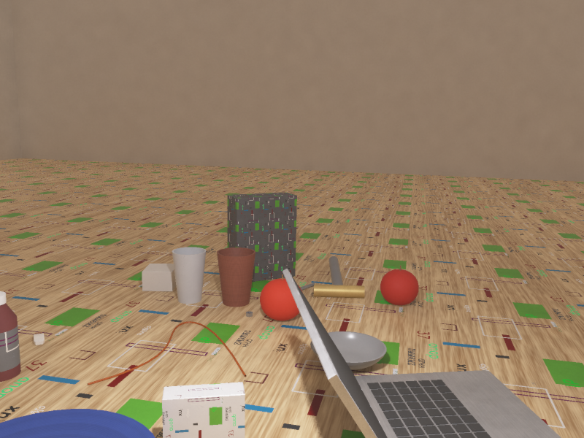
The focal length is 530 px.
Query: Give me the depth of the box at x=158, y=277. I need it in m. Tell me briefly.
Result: Roughly 1.178 m.
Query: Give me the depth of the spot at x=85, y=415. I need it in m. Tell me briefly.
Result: Roughly 0.651 m.
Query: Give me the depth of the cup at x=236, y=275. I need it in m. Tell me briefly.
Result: Roughly 1.076 m.
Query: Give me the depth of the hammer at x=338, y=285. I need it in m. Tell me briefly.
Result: Roughly 1.170 m.
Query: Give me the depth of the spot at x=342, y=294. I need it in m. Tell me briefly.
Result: Roughly 1.157 m.
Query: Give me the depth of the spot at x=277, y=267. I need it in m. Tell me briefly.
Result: Roughly 1.293 m.
